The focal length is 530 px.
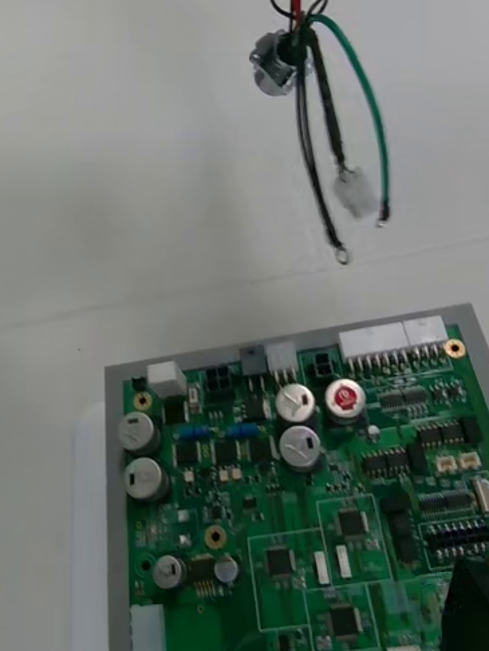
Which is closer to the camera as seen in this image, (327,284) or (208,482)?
(208,482)

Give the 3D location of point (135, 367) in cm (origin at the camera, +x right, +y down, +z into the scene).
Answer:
(-5.8, 2.2, 27.8)

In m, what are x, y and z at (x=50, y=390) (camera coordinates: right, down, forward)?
(-0.166, 0.056, 0.444)

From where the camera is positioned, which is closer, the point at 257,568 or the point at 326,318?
the point at 257,568

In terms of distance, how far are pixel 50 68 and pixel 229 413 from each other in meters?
0.593

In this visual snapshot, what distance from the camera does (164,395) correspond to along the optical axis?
266 mm

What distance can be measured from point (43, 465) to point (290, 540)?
25.6 centimetres

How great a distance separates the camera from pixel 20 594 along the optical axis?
0.372 m

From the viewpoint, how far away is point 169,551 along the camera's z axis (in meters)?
0.238

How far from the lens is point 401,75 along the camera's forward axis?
556 millimetres

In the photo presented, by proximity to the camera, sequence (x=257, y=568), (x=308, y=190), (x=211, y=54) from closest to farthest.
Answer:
1. (x=257, y=568)
2. (x=308, y=190)
3. (x=211, y=54)

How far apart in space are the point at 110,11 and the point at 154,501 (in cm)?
68.8

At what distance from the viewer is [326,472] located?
9.60 inches

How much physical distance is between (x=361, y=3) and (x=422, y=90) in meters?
0.168

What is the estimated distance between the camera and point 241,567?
231mm

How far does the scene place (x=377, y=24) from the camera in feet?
1.963

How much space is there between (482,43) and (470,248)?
0.267 metres

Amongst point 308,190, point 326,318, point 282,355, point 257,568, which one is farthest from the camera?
point 308,190

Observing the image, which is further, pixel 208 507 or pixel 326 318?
pixel 326 318

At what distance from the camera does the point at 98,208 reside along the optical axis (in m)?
0.532

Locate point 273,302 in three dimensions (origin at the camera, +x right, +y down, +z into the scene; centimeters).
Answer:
(2.5, -2.0, 45.3)

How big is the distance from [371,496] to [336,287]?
241 mm

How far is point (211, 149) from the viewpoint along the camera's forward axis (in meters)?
0.546
